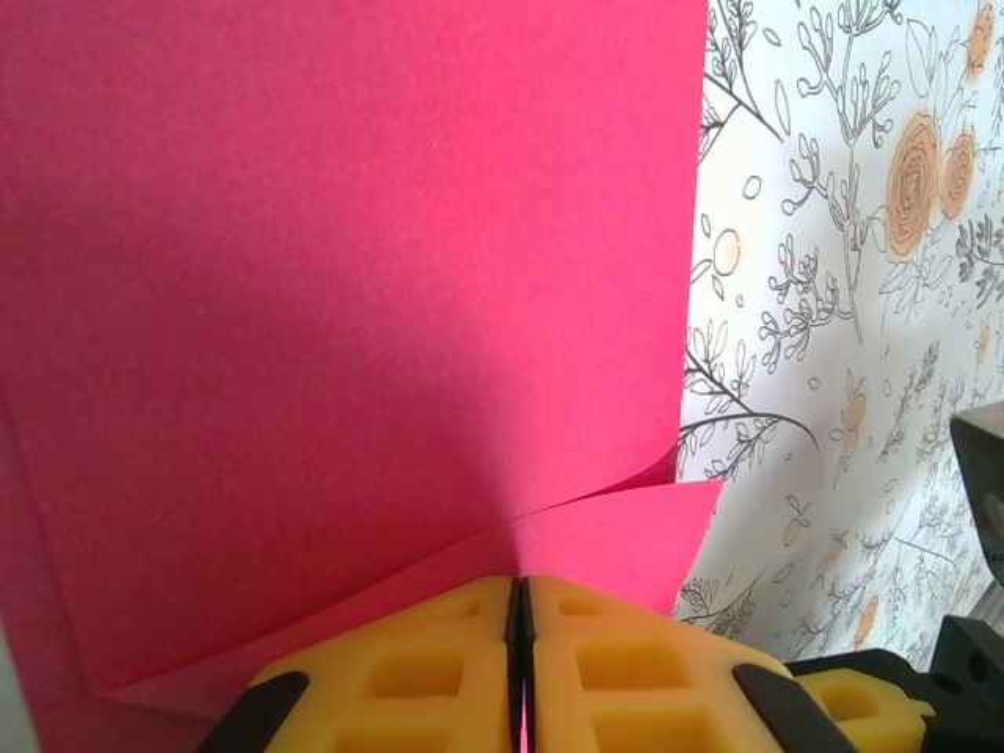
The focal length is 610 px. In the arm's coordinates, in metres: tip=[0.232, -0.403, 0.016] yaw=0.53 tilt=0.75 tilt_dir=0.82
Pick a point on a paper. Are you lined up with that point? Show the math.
Paper: pixel (342, 259)
Where the gripper would land, going straight down: (507, 593)
Gap right in the picture ~ -0.023 m
Gap up in the picture ~ 0.053 m
Picture right, in the arm's axes = (cos(yaw), sin(yaw)) = (cos(0.53), sin(0.53)) = (0.863, 0.506)
Picture up, in the arm's axes = (-sin(yaw), cos(yaw)) = (-0.506, 0.863)
Move = gap right * picture right + gap up * picture up = -0.023 * (0.863, 0.506) + 0.053 * (-0.506, 0.863) = (-0.047, 0.034) m
Target = tip + move = (0.232, -0.403) + (-0.047, 0.034) = (0.185, -0.369) m
Length of the move = sqrt((-0.047)**2 + 0.034**2) = 0.058 m
Lined up (within 0.02 m)? 0.058 >= 0.02, so no
